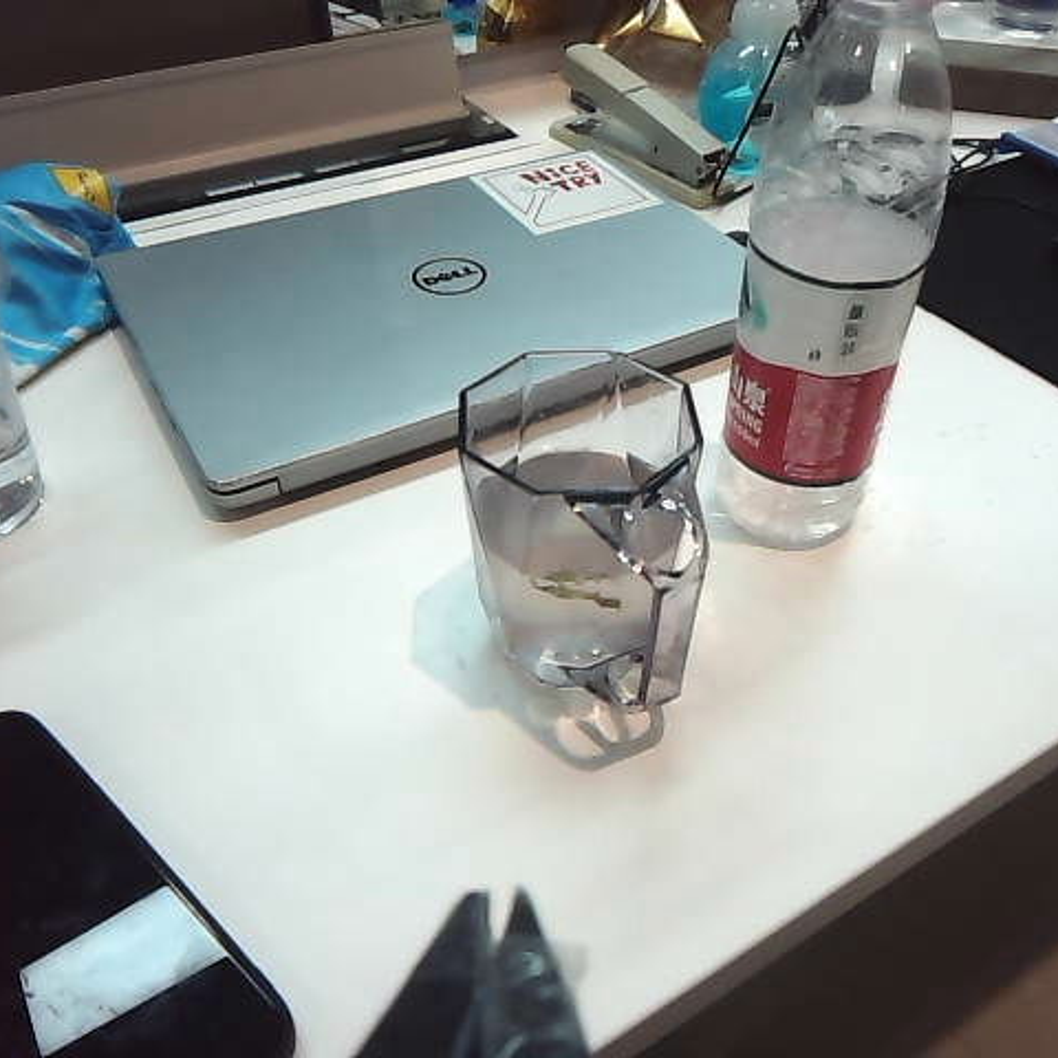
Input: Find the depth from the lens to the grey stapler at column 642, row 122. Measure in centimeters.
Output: 67.2 cm
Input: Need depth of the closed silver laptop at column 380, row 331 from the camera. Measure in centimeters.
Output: 50.0 cm
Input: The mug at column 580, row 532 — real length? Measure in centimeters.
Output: 11.9 cm
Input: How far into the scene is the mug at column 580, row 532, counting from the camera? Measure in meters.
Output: 0.296 m
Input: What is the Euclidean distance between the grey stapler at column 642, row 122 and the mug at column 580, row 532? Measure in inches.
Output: 18.4 in
